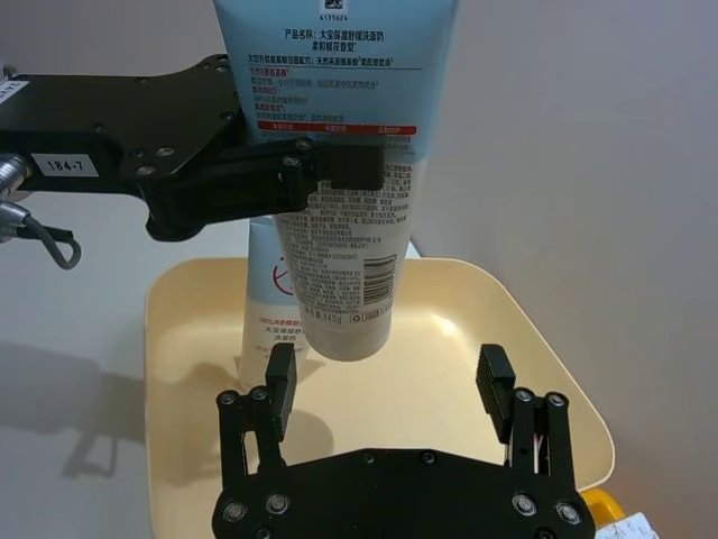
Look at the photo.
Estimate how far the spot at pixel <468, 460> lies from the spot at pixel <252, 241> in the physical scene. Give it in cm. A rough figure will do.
Best guess: 20 centimetres.
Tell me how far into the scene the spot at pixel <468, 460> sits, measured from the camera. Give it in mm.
Depth: 119 millimetres.
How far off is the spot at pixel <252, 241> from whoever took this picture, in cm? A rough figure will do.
Approximately 28 centimetres.
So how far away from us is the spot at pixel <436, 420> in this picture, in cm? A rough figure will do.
41 centimetres from the camera.
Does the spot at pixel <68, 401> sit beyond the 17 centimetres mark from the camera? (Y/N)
Y
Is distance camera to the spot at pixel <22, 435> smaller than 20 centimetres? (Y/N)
N
